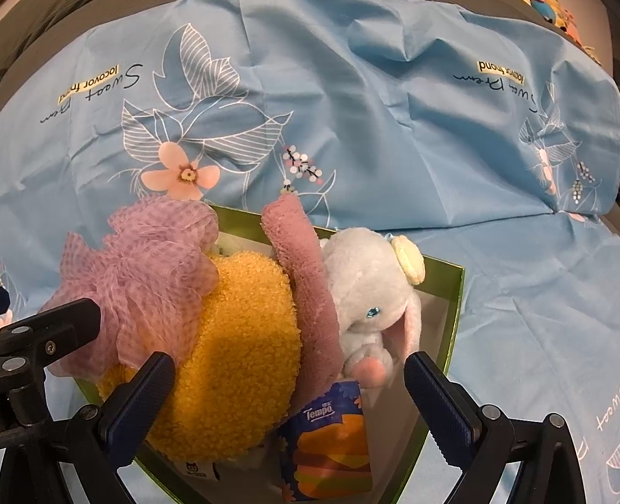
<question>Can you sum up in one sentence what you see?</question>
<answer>A green-edged box holding a plush toy, a Tempo pack and some soft, fluffy items sits on blue floral fabric, with black gripper fingers in front.</answer>
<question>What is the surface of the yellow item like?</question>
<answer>It looks fuzzy, with a nubby, curly pile.</answer>
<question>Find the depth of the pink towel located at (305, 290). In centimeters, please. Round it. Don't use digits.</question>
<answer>Thirteen centimetres</answer>
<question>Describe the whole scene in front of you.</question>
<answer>A box with green edges rests on light blue fabric printed with flowers and leaves. Inside it are a purple-pink mesh puff, a fuzzy yellow item, a fluffy pink item, a pale grey plush toy and a blue Tempo pack. My black gripper fingers reach in from the bottom of the view.</answer>
